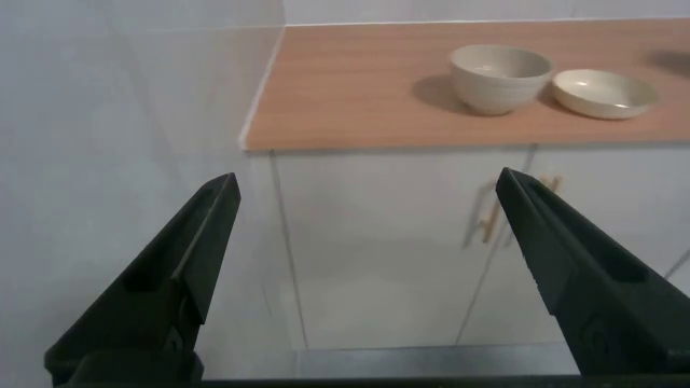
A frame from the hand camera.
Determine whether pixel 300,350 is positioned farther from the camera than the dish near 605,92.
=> yep
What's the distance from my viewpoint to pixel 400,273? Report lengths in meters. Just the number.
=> 0.728
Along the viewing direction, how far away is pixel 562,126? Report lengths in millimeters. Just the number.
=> 511
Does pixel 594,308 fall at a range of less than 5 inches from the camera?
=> yep
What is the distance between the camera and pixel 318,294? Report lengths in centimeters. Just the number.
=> 76.8
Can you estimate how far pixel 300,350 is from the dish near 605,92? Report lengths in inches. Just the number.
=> 36.7
